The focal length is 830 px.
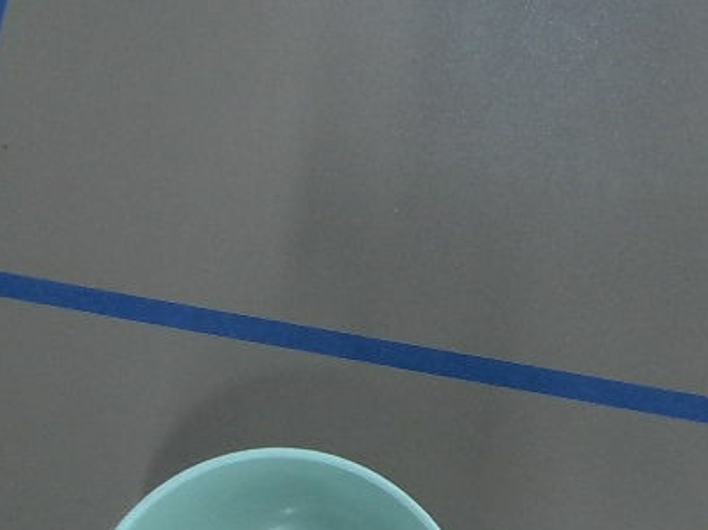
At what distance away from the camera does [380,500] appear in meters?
0.274

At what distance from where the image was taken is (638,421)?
0.307 meters

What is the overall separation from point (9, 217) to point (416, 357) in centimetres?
17.9

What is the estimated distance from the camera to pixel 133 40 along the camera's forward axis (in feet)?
1.175

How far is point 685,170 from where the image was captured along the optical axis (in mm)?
317

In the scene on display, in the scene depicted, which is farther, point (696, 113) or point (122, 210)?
point (122, 210)

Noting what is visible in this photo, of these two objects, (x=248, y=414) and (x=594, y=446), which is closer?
(x=594, y=446)

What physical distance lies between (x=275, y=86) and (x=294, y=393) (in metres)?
0.126

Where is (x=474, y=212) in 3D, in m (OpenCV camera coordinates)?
(0.048, -0.021, 0.327)

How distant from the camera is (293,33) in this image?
348 millimetres

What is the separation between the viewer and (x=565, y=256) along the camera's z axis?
1.047 feet

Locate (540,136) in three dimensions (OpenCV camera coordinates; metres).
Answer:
(0.075, -0.051, 0.327)

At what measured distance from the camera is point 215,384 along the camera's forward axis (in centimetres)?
33.3

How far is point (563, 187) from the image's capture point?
323mm

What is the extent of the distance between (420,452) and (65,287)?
159mm

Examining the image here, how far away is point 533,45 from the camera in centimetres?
33.2

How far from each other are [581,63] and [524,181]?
5.4 centimetres

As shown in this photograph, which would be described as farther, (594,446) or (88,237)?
(88,237)

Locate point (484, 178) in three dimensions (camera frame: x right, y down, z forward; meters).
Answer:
(0.052, -0.035, 0.328)

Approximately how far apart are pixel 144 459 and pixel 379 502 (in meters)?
0.107

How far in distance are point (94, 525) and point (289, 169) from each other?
0.161m
